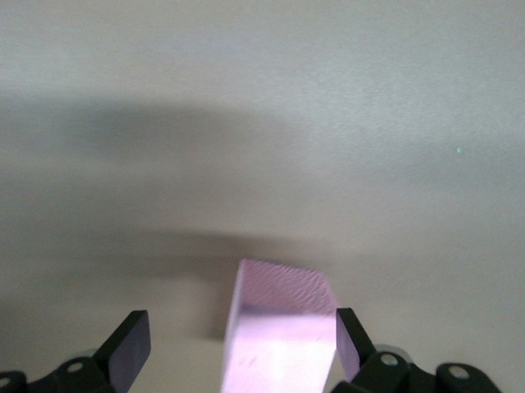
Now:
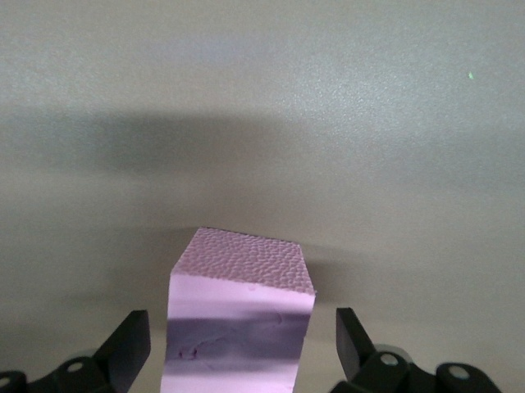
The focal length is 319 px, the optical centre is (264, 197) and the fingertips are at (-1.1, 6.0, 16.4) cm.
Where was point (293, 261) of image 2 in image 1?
[320, 290]
